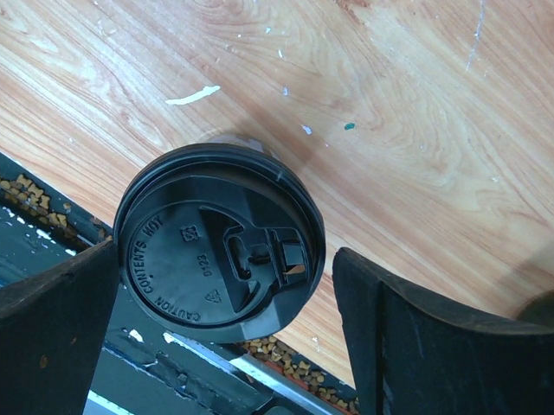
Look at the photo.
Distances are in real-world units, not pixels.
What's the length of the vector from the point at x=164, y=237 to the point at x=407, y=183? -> 16.4 centimetres.
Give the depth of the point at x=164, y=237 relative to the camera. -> 14.2 centimetres.
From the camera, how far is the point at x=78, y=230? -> 27.4 centimetres.
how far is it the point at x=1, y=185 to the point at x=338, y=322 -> 27.3 centimetres.
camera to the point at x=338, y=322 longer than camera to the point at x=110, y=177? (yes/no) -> Yes.
